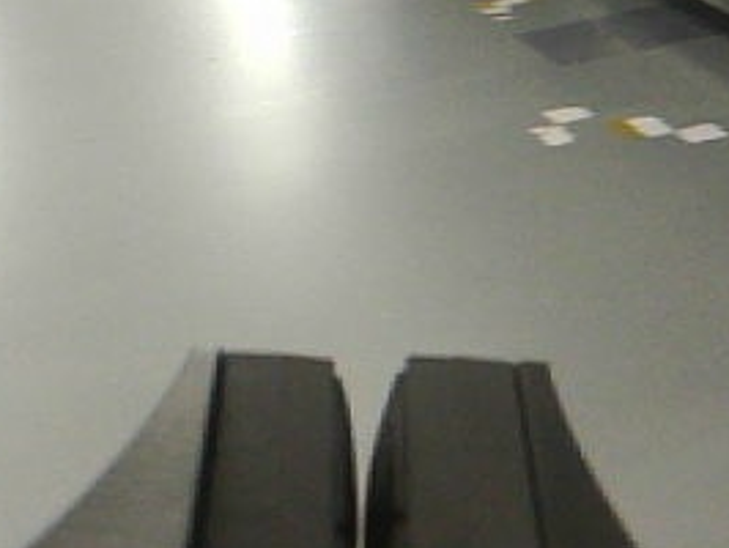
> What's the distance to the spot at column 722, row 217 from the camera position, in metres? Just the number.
1.89
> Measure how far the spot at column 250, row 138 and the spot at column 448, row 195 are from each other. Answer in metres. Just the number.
0.38
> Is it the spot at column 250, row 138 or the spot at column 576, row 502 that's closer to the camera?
spot at column 576, row 502
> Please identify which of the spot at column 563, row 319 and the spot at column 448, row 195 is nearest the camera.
spot at column 563, row 319
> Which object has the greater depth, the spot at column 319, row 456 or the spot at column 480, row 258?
spot at column 480, row 258
